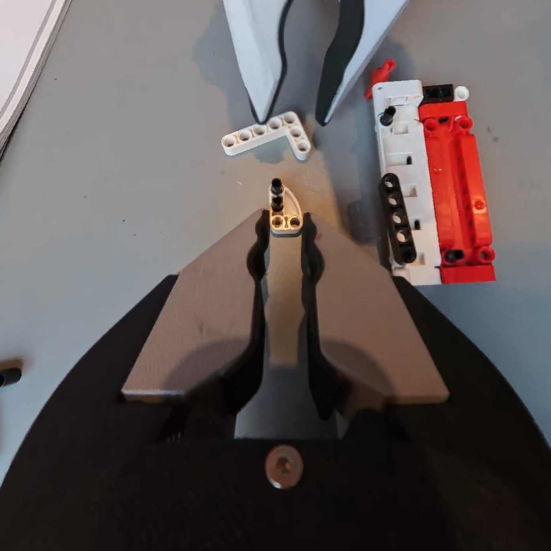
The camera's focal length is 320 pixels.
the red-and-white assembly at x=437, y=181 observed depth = 6 in
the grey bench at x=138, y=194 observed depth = 6 in
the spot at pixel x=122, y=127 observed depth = 6 in
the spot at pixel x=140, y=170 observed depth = 6 in
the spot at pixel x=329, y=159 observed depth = 6 in
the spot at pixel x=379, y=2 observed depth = 4 in
